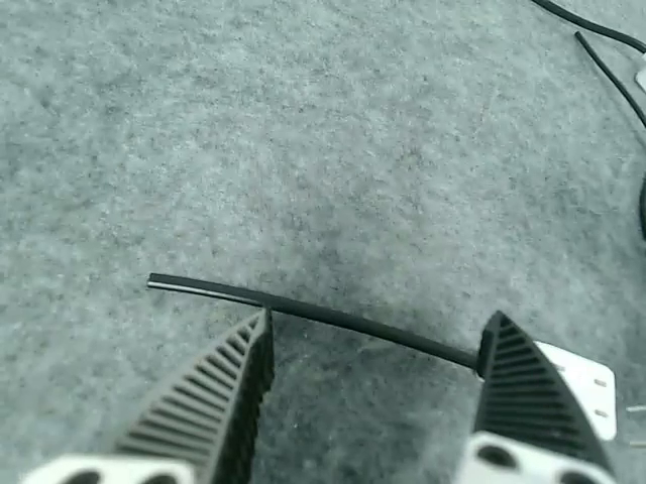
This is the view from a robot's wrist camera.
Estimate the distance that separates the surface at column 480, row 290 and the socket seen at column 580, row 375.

49mm

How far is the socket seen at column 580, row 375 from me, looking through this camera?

179mm

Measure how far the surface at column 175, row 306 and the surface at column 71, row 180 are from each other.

56mm

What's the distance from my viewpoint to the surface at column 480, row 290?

201mm

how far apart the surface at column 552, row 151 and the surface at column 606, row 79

95mm

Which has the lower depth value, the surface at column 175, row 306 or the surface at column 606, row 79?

the surface at column 175, row 306

